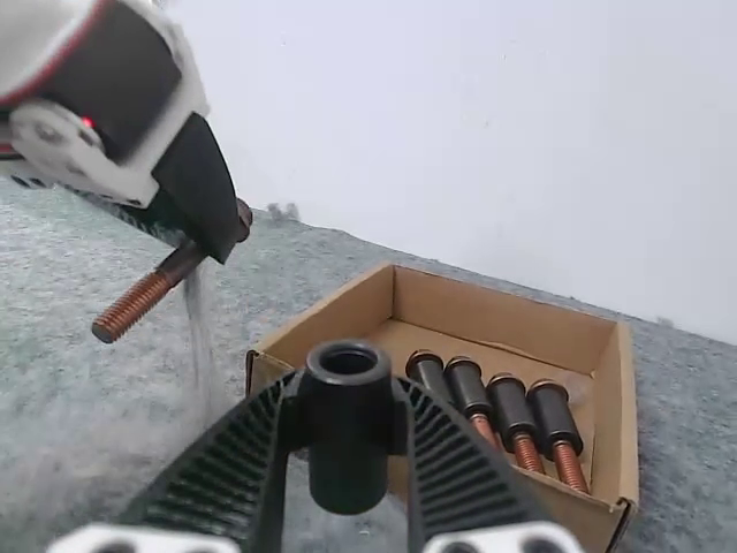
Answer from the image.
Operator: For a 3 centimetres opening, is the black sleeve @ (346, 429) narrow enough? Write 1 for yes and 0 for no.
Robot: 1
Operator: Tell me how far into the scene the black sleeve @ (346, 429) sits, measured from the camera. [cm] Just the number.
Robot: 11.0
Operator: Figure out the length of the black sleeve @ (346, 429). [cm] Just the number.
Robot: 3.9
